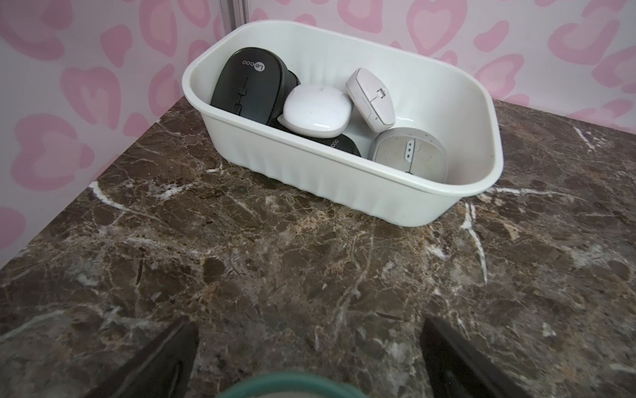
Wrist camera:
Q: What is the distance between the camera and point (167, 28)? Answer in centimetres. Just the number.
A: 27.1
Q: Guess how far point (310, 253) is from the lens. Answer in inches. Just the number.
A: 7.3
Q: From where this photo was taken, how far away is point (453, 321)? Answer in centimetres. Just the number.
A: 17.0
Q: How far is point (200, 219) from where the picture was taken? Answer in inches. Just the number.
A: 7.5
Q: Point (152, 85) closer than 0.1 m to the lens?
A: No
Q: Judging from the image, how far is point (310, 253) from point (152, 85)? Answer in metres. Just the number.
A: 0.266
